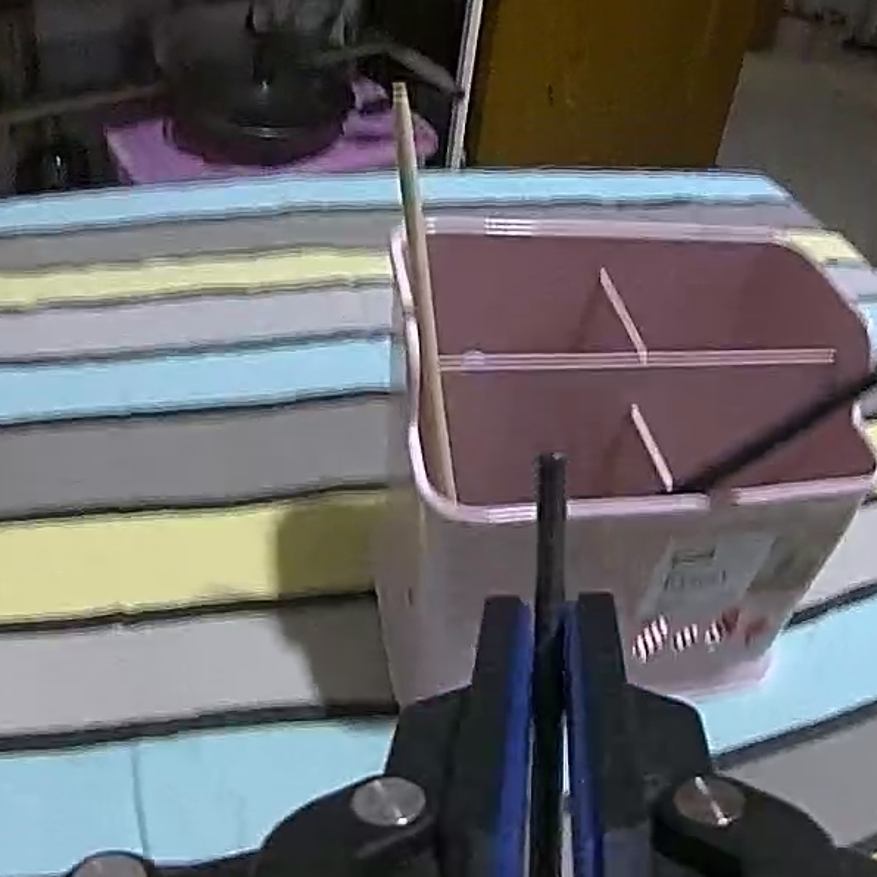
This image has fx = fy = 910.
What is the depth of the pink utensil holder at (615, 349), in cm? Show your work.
Actual size ~ 13.7 cm
Edges: (626, 227), (626, 642)
Size in the image = 642 - 227 = 415 px
Distance = focal length * actual size / size in the image = 910 * 13.7 / 415 = 30.0 cm
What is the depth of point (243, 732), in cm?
27.6
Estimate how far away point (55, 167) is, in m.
1.42
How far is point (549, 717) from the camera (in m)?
0.11
